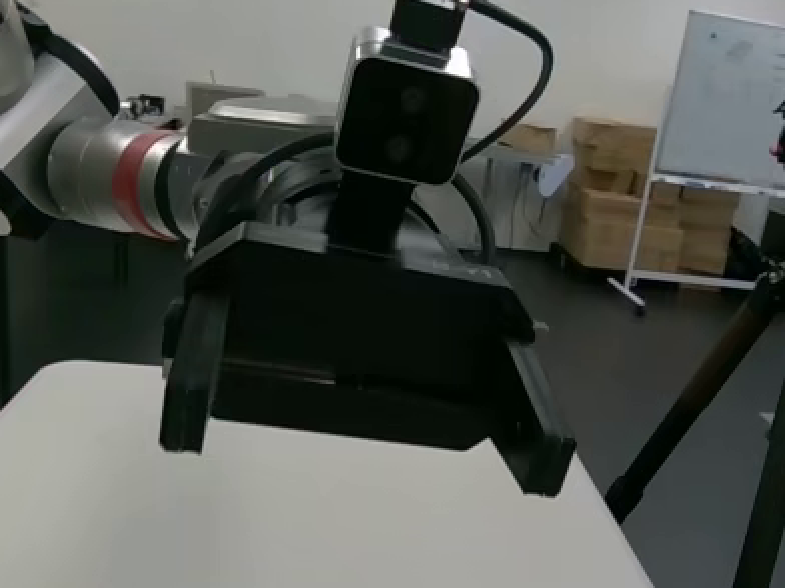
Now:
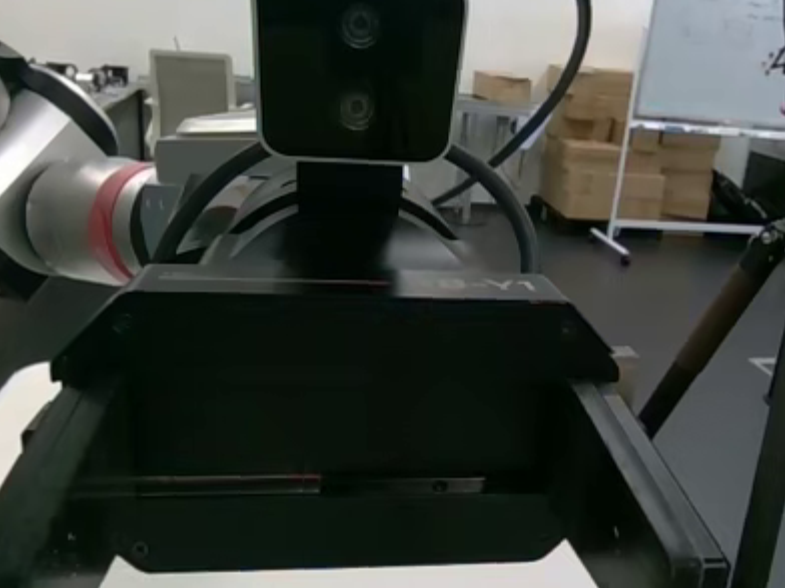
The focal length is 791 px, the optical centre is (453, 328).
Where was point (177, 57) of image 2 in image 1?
[212, 89]
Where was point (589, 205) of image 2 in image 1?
[607, 254]
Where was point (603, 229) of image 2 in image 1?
[620, 278]
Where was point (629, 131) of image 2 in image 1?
[650, 184]
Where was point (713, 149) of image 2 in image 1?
[733, 206]
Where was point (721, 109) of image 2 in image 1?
[741, 166]
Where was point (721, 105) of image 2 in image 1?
[742, 163]
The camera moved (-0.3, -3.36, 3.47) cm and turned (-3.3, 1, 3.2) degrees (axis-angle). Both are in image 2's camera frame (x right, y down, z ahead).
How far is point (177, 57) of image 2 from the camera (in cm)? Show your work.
In image 1: (212, 89)
Lens distortion: small
Without the rotation = (212, 89) rotated by (3.3, -1, -3.2) degrees = (177, 52)
Disparity in y = 52 - 57 = -5 px, too small to triangulate
Depth by eye: about 398.7 cm
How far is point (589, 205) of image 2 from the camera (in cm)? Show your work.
In image 1: (607, 254)
Lens distortion: small
Without the rotation = (607, 254) rotated by (3.3, -1, -3.2) degrees = (588, 200)
Disparity in y = 200 - 205 = -5 px, too small to triangulate
Depth by eye: about 496.4 cm
